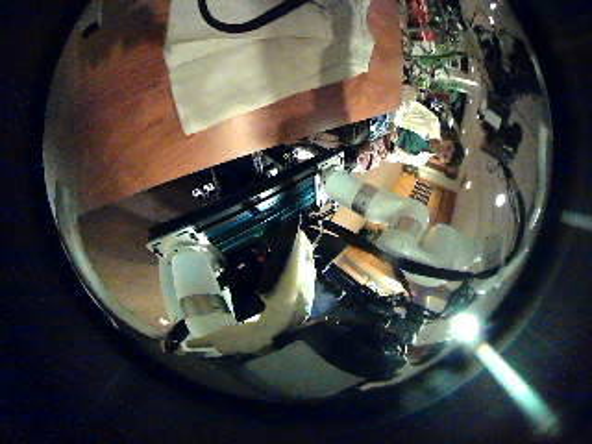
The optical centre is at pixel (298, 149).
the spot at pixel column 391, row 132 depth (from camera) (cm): 81
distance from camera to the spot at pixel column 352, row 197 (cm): 35
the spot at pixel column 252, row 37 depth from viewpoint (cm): 14
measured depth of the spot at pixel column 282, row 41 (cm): 16
